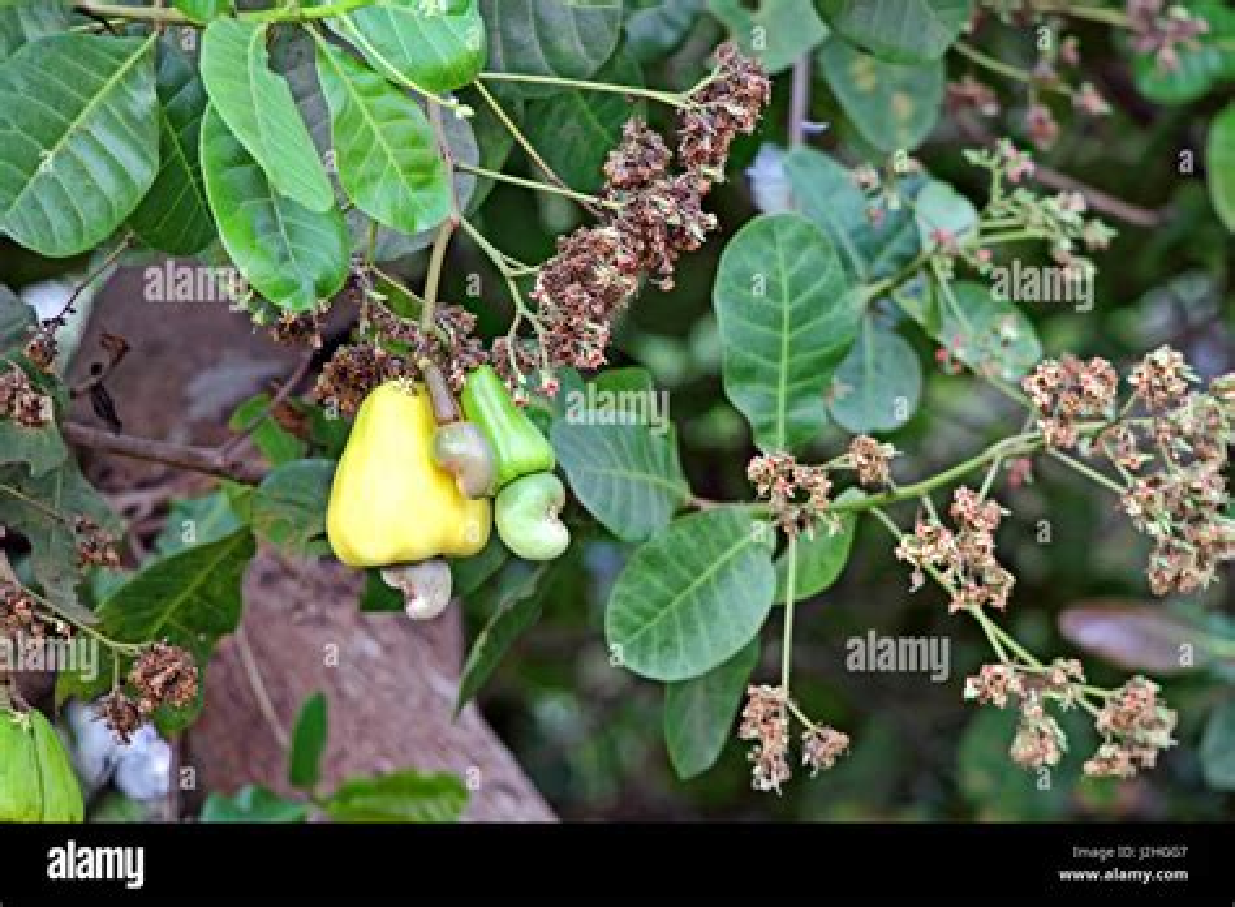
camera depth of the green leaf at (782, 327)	4 feet
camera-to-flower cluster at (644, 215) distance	4 feet
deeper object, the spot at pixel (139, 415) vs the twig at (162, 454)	the spot at pixel (139, 415)
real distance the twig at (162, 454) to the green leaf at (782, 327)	1 foot
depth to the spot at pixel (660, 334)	6 feet
